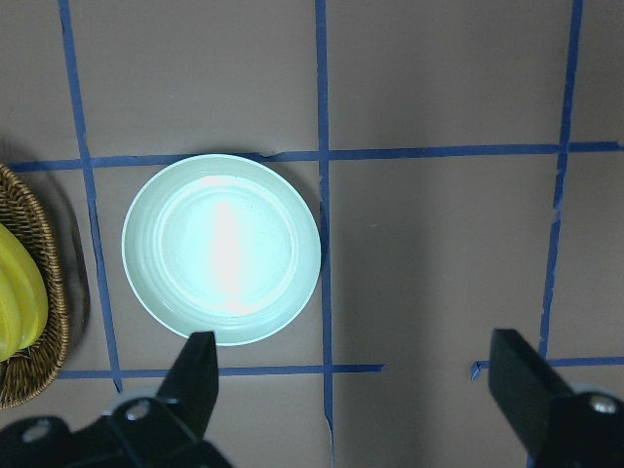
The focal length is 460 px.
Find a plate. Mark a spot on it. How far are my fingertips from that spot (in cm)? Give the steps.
Where the fingertips would meet: at (352, 343), depth ≈ 15.9 cm
Plate: at (221, 244), depth ≈ 46.8 cm
Ahead = object depth - fingertip depth = 46.8 - 15.9 = 30.9 cm
Right of the fingertips ≈ -11.2 cm
Down from the fingertips ≈ -2.7 cm
Distance = √(ahead² + right² + down²) = √(30.9² + (-11.2)² + (-2.7)²) = 33.0 cm
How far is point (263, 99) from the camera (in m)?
0.442
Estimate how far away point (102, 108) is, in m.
0.443
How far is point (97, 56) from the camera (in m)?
0.432
